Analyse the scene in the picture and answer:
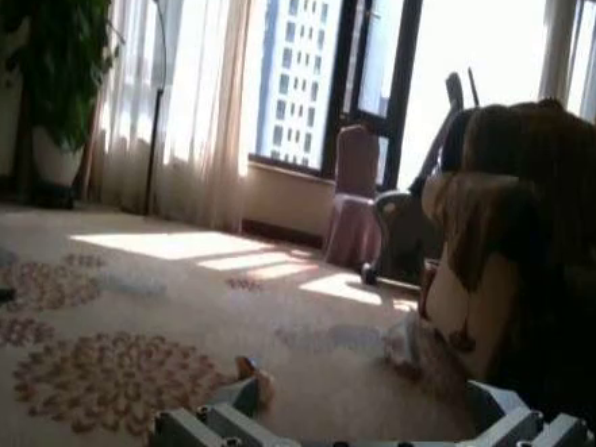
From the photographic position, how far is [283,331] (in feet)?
6.250

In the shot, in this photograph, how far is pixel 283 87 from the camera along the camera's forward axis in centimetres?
410.8

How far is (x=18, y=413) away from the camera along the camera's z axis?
3.591 feet

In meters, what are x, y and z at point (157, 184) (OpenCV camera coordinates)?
(-1.178, -0.245, 3.872)

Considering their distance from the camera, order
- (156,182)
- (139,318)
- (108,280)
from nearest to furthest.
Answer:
(139,318) < (108,280) < (156,182)

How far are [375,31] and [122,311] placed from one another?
3.043 metres

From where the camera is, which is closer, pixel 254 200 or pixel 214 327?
pixel 214 327

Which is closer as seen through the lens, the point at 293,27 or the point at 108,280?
the point at 108,280

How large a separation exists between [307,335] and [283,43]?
105.77 inches

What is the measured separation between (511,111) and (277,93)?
8.051 feet

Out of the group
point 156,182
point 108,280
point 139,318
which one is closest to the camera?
point 139,318

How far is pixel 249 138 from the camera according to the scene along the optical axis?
13.169 feet

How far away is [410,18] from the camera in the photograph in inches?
157.24

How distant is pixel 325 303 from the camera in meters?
2.437

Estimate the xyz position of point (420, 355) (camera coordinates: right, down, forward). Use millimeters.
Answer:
(563, 454, 1953)

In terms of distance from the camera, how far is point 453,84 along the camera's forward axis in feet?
10.342

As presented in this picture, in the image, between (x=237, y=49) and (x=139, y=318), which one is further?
(x=237, y=49)

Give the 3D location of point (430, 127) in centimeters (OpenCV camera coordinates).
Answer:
(124.2, -67.4, 405.1)

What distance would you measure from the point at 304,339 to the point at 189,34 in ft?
8.885

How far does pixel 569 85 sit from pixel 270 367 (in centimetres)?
368.6

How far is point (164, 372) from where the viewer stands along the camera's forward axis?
4.609ft

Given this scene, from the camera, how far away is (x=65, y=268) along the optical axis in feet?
7.028

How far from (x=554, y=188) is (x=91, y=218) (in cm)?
295.3
